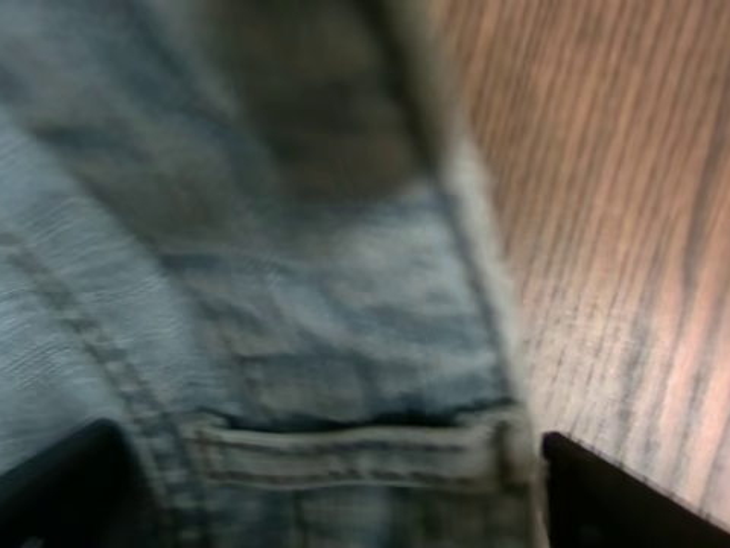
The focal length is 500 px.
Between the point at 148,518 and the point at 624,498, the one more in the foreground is the point at 624,498.
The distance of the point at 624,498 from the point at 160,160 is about 4 inches.
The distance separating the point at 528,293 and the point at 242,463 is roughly 3 inches.
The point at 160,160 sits 4 inches from the camera.
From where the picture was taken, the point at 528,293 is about 4 inches away.
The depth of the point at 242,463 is 4 inches.
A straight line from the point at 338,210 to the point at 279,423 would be 2 inches long.
